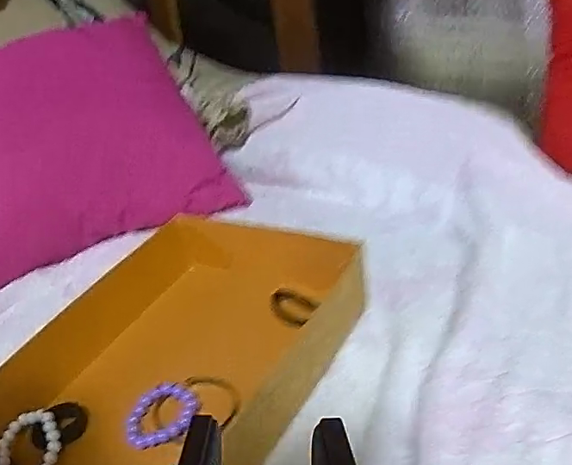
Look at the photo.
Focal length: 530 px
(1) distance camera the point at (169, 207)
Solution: 65 centimeters
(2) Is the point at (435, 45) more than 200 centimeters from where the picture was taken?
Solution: No
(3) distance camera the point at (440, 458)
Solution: 31 centimeters
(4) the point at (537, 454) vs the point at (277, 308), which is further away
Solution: The point at (277, 308)
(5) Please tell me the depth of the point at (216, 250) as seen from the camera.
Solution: 51 centimeters
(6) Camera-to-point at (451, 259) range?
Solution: 51 centimeters
